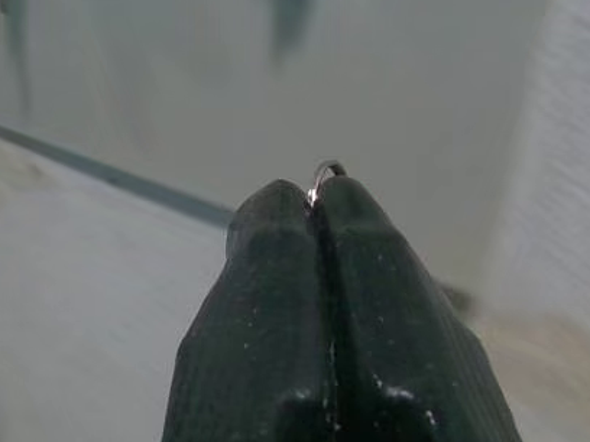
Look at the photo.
**In this photo, does the spot at pixel 154,19 lie less than 300 mm from the point the shot was taken from?**
yes

**The spot at pixel 282,22 — depth in mm? Answer in a sentence.**
Relative to the camera, the spot at pixel 282,22 sits at a depth of 168 mm.

**Guess how far the spot at pixel 208,64 is from the lens. Report lengths in mm. Answer in a sentence.**
In camera coordinates, the spot at pixel 208,64 has a depth of 188 mm.

**Which is closer to the camera if you compare the spot at pixel 9,38 and the spot at pixel 571,377? Answer in a sentence.**
Between the spot at pixel 9,38 and the spot at pixel 571,377, the one that comes first in depth is the spot at pixel 571,377.

**How far is the spot at pixel 197,356 from where the picture was taken in mm? Answer in a sentence.**
Measured from the camera, the spot at pixel 197,356 is 63 mm away.

**What's the range from the camera to the spot at pixel 35,272 in mm? Answer in a sentence.**
Seen from the camera, the spot at pixel 35,272 lies at a depth of 311 mm.

